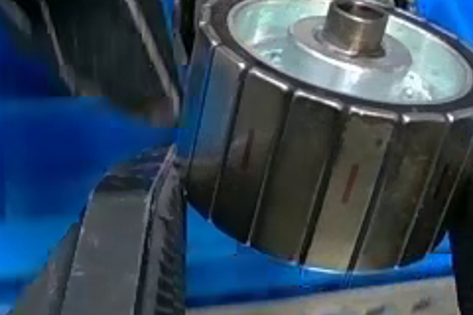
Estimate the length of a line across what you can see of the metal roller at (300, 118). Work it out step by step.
Actual size ~ 3.1 cm
Opposite edges: (196, 88), (467, 166)
Size in pixels = sqrt((467 - 196)**2 + (166 - 88)**2) = 282 px
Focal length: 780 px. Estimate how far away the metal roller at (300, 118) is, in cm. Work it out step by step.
Depth = focal length * actual size / size in pixels = 780 * 3.1 / 282 = 8.6 cm
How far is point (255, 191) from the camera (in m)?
0.086
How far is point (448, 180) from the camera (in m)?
0.085
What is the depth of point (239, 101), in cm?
8.3
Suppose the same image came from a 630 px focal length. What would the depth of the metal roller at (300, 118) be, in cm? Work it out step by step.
Depth = focal length * actual size / size in pixels = 630 * 3.1 / 282 = 6.9 cm
